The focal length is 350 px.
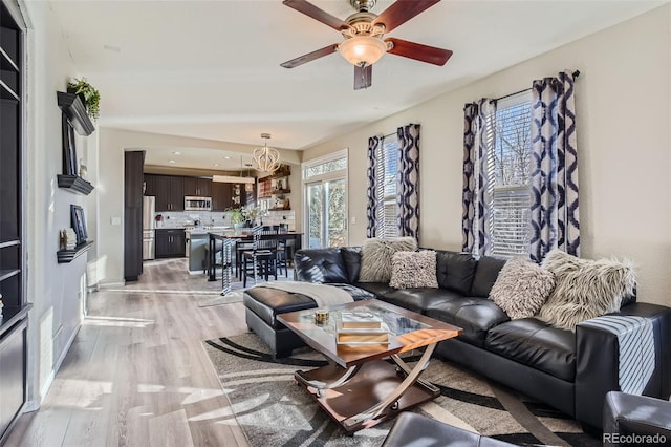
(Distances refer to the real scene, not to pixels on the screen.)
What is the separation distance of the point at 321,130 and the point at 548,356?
510cm

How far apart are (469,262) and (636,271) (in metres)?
1.29

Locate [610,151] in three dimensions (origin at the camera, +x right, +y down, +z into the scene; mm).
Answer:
(2257, -589, 2854)

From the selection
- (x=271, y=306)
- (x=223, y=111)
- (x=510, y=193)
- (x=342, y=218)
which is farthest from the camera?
(x=342, y=218)

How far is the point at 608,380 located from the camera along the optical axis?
1.88 m

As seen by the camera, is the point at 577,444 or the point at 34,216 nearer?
the point at 577,444

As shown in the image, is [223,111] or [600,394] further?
[223,111]

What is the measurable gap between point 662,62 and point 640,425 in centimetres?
264

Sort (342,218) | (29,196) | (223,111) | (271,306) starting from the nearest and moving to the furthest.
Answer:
(29,196) → (271,306) → (223,111) → (342,218)

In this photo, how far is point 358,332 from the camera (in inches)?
80.6

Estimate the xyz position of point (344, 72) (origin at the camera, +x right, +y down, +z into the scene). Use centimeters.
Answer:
(10, -162, 374)

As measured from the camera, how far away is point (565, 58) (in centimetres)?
315

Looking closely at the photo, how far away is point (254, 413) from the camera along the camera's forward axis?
217 cm

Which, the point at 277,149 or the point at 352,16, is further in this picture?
the point at 277,149

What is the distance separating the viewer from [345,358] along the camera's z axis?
5.99 feet

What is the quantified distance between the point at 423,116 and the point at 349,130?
5.96ft

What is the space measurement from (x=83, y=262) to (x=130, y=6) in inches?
113

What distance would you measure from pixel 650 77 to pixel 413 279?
8.41ft

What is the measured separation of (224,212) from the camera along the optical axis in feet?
38.0

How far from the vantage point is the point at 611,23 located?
2.80 metres

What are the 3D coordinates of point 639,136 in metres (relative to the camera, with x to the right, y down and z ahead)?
(2.35, -0.67, 2.69)

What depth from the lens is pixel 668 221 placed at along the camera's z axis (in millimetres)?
2523

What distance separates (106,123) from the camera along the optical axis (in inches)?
225
